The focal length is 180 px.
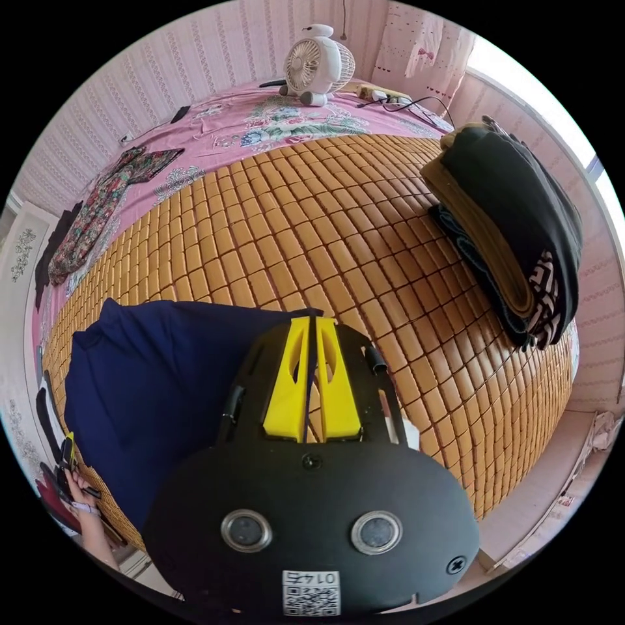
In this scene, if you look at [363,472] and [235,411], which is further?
[235,411]

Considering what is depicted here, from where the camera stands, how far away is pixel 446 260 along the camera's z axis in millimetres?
177

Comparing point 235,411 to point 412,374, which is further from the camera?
point 412,374

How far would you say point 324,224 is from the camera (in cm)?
18.5

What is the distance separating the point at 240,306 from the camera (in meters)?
0.169

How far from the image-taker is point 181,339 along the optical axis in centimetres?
16.3

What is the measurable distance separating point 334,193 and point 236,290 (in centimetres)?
16.4

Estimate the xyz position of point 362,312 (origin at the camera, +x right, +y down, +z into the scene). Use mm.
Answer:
(45, -6, 168)

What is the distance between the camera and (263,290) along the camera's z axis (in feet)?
0.563

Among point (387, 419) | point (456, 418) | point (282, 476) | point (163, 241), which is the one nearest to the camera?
point (282, 476)

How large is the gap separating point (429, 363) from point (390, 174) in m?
0.258

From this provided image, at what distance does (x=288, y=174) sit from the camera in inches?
8.00

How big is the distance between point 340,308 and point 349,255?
5.8 cm

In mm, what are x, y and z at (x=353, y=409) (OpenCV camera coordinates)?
(15, 34, 64)

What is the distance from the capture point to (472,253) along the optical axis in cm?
15.9

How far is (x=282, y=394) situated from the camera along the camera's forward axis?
0.070m

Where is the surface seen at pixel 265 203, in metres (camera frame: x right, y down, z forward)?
(-0.059, -0.141, 0.193)

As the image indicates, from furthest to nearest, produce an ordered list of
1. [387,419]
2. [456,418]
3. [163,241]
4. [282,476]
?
1. [163,241]
2. [456,418]
3. [387,419]
4. [282,476]

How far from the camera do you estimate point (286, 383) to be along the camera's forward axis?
7.4cm

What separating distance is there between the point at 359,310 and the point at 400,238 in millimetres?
102

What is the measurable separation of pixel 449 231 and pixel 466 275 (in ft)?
0.189

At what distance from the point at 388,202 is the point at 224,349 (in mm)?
253

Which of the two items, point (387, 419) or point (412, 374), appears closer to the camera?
point (387, 419)
